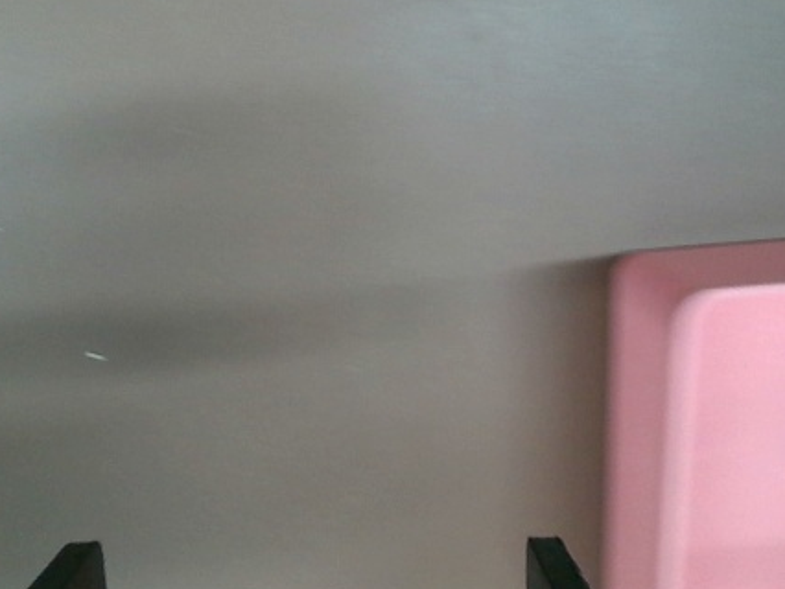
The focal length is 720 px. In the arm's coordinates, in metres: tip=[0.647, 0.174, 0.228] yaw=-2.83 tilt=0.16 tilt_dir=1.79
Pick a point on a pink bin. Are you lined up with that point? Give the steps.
Pink bin: pixel (778, 510)
Spot straight below the gripper: (345, 287)
Offset right in the image ≈ 0.260 m
Offset up in the image ≈ -0.143 m
Image right, in the arm's axes = (cos(yaw), sin(yaw)) = (cos(-2.83), sin(-2.83)) = (-0.952, -0.307)
Image up, in the arm's axes = (-sin(yaw), cos(yaw)) = (0.307, -0.952)
Move = offset right · image right + offset up · image up = 0.260 · (-0.952, -0.307) + (-0.143) · (0.307, -0.952) = (-0.291, 0.056) m
Goal = tip + move = (0.647, 0.174) + (-0.291, 0.056) = (0.356, 0.230) m
Distance to move = √((-0.291)² + 0.056²) = 0.296 m
Lined up (within 0.02 m)? 0.296 ≥ 0.02, so no
